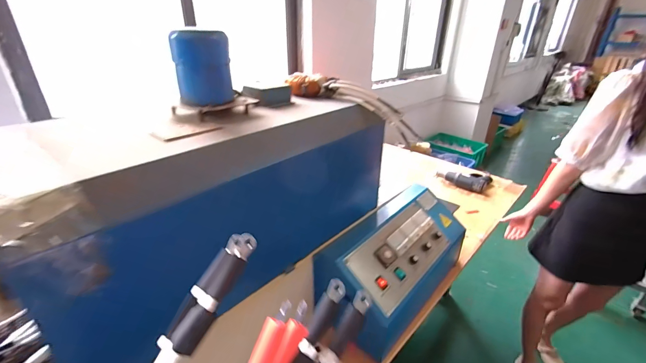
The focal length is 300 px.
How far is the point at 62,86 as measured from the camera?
1430 millimetres

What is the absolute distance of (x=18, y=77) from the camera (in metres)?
1.084

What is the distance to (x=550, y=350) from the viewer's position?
149.6 centimetres

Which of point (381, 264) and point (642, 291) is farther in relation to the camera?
point (642, 291)

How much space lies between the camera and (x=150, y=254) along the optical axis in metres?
0.454

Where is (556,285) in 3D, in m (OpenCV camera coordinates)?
(0.898, 0.400, 1.167)

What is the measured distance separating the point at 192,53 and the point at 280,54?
1.449 meters

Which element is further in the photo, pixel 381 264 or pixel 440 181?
pixel 440 181

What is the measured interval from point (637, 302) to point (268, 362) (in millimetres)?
2605

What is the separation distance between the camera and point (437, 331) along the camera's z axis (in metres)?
1.687

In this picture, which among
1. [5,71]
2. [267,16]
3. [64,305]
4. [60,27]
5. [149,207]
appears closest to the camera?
[64,305]

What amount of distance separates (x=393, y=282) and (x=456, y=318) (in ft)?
3.902

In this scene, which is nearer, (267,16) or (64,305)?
(64,305)

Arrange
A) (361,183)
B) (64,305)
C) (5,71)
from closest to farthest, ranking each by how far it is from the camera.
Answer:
(64,305) → (361,183) → (5,71)

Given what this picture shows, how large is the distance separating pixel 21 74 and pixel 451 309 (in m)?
2.194

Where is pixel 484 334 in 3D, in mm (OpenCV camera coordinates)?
(984, 935, 1850)

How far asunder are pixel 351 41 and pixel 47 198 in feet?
7.217

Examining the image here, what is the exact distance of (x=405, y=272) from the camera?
0.773 meters

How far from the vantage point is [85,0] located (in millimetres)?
1418

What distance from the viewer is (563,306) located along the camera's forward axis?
131.0 centimetres

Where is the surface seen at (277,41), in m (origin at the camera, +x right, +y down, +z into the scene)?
(-0.283, -0.863, 1.872)

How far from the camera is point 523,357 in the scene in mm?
1433

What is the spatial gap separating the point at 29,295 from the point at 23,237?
0.220 ft
